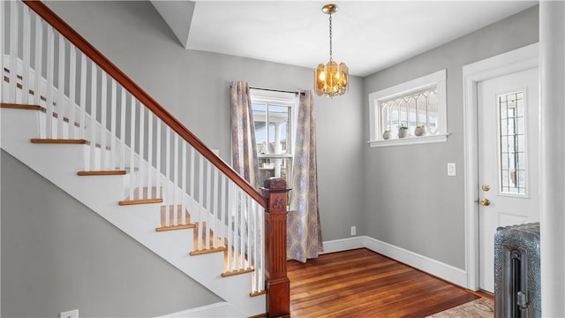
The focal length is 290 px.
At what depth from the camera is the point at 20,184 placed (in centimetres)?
178

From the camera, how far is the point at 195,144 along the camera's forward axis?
2191 millimetres

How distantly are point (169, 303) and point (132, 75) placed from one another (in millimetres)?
2271

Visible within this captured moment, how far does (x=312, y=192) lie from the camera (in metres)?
3.86

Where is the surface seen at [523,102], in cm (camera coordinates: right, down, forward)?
(212, -50, 253)

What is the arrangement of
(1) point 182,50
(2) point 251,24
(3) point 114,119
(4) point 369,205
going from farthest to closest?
(4) point 369,205 → (1) point 182,50 → (2) point 251,24 → (3) point 114,119

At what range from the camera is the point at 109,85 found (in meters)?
2.86

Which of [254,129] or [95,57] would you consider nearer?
[95,57]

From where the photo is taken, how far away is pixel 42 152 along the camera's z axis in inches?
71.4

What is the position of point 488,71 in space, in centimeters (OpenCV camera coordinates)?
(197, -83, 275)

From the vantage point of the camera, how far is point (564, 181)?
0.34 m

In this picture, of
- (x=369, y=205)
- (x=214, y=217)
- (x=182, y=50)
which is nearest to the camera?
(x=214, y=217)

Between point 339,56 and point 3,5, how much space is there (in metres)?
3.08

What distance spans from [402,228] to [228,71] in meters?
2.95

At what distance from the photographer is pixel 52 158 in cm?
183

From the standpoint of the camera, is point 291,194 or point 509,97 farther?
point 291,194

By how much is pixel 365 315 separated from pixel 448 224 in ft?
4.77

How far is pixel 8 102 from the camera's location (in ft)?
5.85

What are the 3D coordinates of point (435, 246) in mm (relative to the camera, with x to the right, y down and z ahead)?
(1741, 988, 3273)

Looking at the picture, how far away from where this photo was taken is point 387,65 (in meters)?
3.87

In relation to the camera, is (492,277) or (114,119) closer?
(114,119)

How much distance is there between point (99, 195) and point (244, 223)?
1065mm

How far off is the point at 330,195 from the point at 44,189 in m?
3.19
